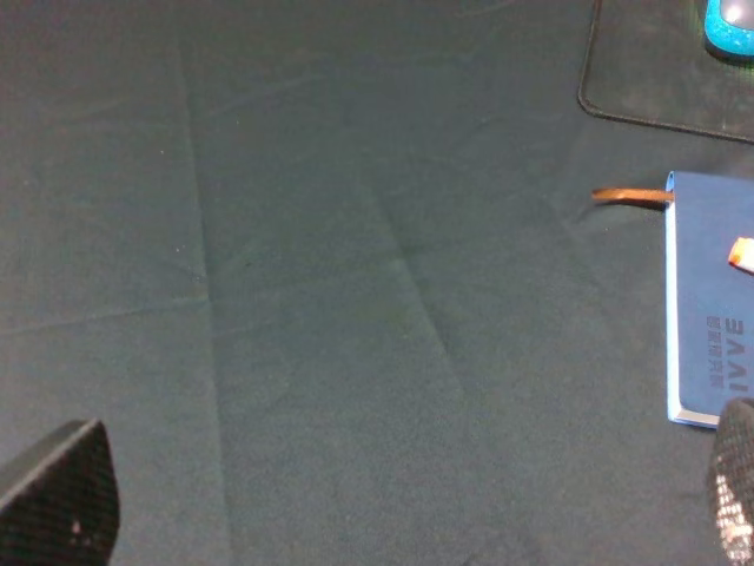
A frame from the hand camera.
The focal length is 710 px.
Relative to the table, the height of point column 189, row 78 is 0 centimetres.
